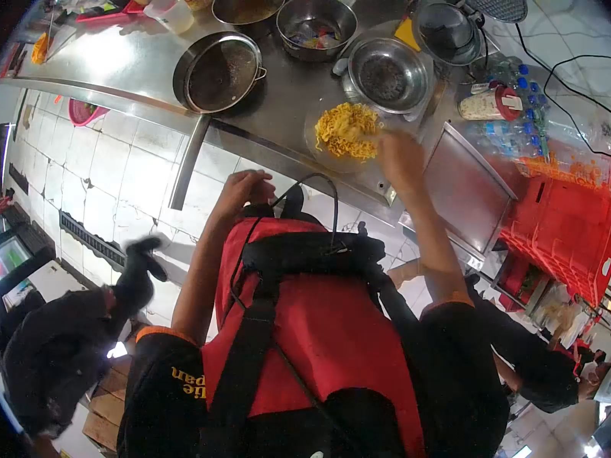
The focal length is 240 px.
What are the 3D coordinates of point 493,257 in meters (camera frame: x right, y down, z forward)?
(1.815, 0.270, 1.735)

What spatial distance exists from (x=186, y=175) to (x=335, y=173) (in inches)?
13.01

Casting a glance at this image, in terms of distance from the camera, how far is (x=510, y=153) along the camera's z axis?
520 mm

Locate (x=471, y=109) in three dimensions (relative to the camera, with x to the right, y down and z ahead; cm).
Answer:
(43.7, -32.4, 45.0)

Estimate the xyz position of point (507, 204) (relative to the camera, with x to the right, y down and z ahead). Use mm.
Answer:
(764, -98, 644)

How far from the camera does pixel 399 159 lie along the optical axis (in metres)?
0.35

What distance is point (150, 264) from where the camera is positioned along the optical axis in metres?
1.43

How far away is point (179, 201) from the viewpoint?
16.40 inches

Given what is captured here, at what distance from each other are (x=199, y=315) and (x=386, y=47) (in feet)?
2.24

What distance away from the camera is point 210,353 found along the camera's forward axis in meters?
0.21

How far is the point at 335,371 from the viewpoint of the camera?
162mm

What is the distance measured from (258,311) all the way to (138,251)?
1617mm

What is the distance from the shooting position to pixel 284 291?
0.985ft

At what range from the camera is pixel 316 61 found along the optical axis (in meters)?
0.48

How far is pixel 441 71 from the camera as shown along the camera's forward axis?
18.20 inches
